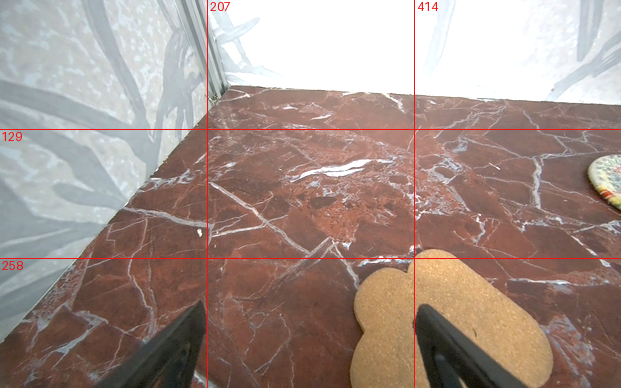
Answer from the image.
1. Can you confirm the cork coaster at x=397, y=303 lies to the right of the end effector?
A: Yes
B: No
A
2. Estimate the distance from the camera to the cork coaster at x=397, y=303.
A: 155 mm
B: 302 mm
A
